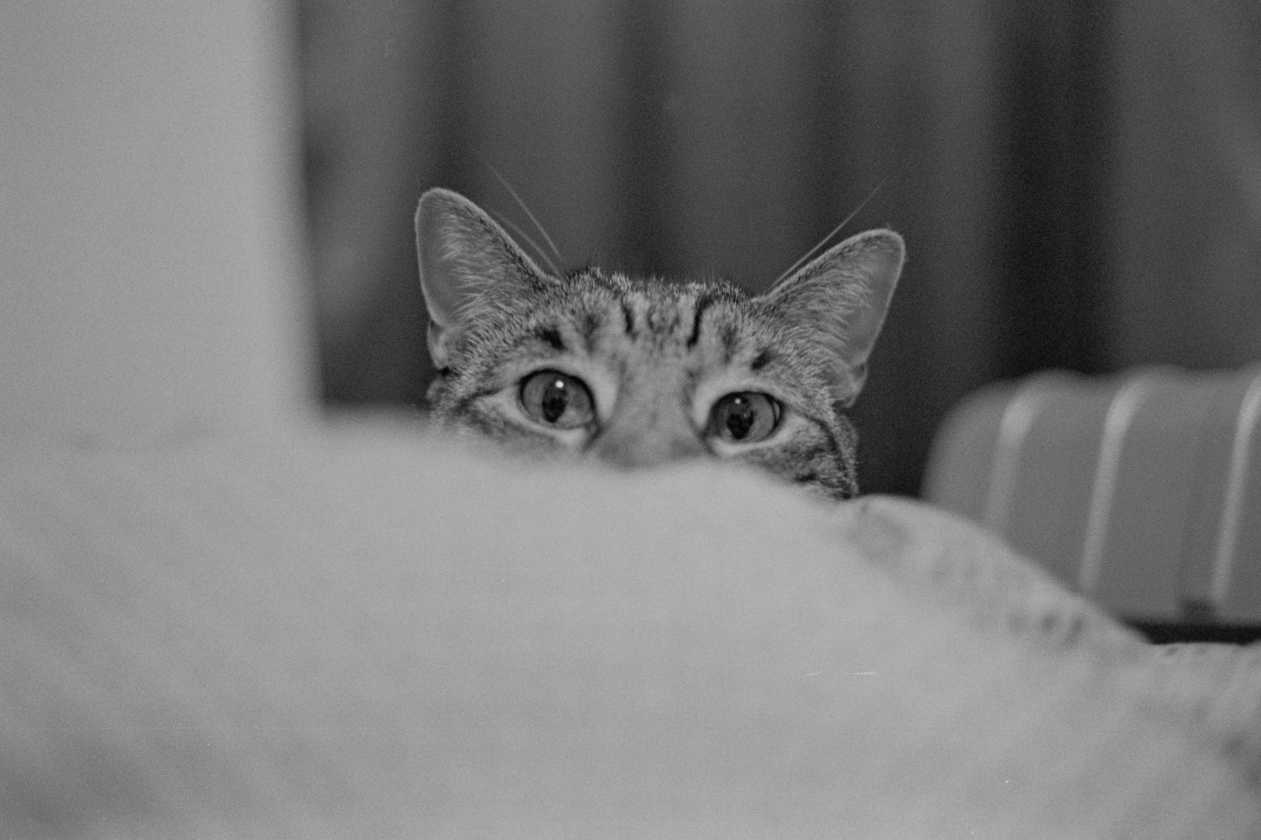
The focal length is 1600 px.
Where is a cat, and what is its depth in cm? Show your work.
Position in the image: (651, 351)
Edges: (431, 324), (863, 377)
Size in pixels = √((863 - 431)² + (377 - 324)²) = 435 px
Real size ≈ 10.0 cm
Depth = focal length × real size / size in pixels = 1600 × 10.0 / 435 = 36.8 cm
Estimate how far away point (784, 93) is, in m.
0.476
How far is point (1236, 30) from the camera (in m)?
0.468
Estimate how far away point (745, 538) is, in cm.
27.5
